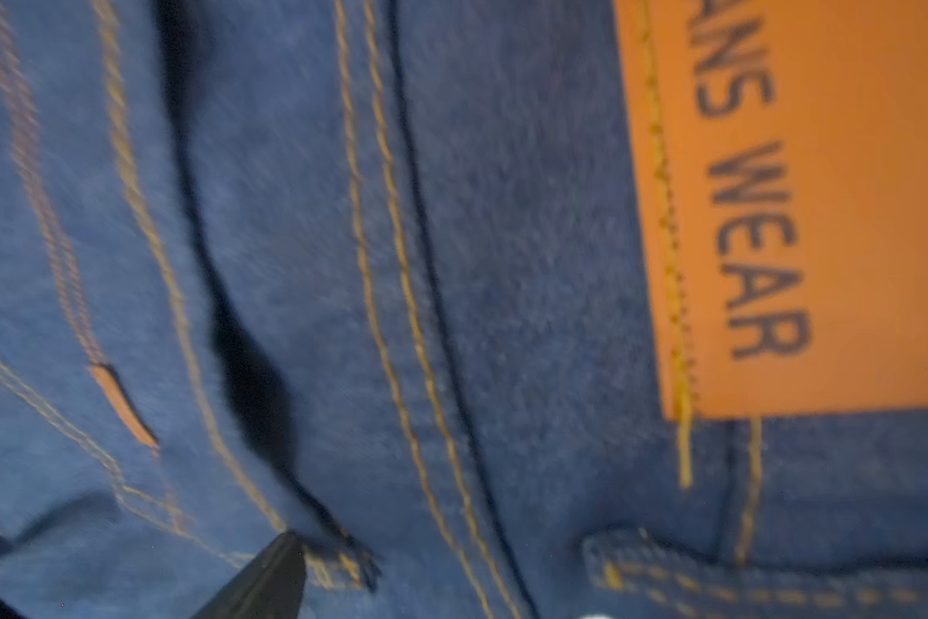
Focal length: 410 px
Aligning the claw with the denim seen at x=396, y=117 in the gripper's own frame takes 0.4 inches to the left and 3.4 inches up.
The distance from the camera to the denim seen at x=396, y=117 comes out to 2.2 inches.
